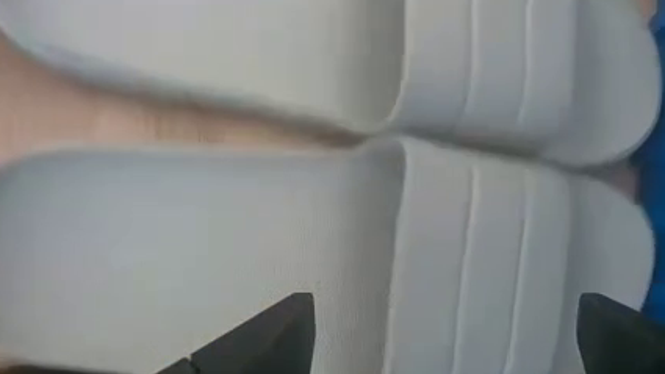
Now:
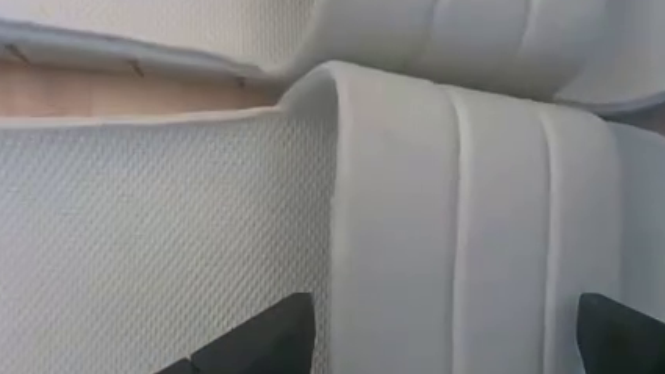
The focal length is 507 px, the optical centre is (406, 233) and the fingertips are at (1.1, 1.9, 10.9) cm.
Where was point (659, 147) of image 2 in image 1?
[604, 197]
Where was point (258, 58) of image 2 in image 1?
[352, 122]
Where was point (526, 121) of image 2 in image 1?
[515, 183]
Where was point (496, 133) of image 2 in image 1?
[495, 192]
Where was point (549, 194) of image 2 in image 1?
[523, 232]
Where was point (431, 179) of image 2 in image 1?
[453, 212]
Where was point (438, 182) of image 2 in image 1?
[457, 220]
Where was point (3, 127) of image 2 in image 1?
[178, 151]
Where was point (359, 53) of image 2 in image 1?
[416, 129]
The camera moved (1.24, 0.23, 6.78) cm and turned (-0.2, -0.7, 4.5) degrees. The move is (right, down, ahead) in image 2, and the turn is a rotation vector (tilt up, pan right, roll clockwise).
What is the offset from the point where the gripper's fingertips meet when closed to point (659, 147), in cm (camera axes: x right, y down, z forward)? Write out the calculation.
In image 1: (604, 197)
Lens distortion: small
Without the rotation = (604, 197) rotated by (0.2, 0.7, -4.5) degrees = (608, 179)
Disparity in x = 608 - 659 = -51 px
Pixels from centre = 608 - 406 = 202 px
Depth = (focal length * move right - pixels from centre * move ahead) / disparity = (507 * 1.24 - 202 * 6.78) / (-51) = (628.68 - 1369.56) / (-51) = -740.88 / (-51) = 14.5 cm
Right of the camera = (x - centre x) * depth / focal length = (659 - 406) * 14.5 / 507 = 7.2 cm
Down from the camera = (y - centre y) * depth / focal length = (147 - 233) * 14.5 / 507 = -2.5 cm
From the fingertips = (right, down, depth) - fingertips = (7.2, -2.5, 14.5) - (1.1, 1.9, 10.9) = (6.1, -4.4, 3.6) cm
Between the fingers? no
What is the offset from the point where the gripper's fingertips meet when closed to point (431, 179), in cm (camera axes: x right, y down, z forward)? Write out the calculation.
In image 1: (453, 212)
Lens distortion: small
Without the rotation = (453, 212) rotated by (0.2, 0.7, -4.5) degrees = (457, 206)
Disparity in y = 206 - 179 = 27 px
Pixels from centre = 206 - 233 = -27 px
Depth = (focal length * move down - pixels from centre * move ahead) / disparity = (507 * 0.23 - (-27) * 6.78) / 27 = (116.61 - (-183.06)) / 27 = 299.67 / 27 = 11.1 cm
Right of the camera = (x - centre x) * depth / focal length = (431 - 406) * 11.1 / 507 = 0.5 cm
Down from the camera = (y - centre y) * depth / focal length = (179 - 233) * 11.1 / 507 = -1.2 cm
From the fingertips = (right, down, depth) - fingertips = (0.5, -1.2, 11.1) - (1.1, 1.9, 10.9) = (-0.6, -3.1, 0.2) cm
Between the fingers? no
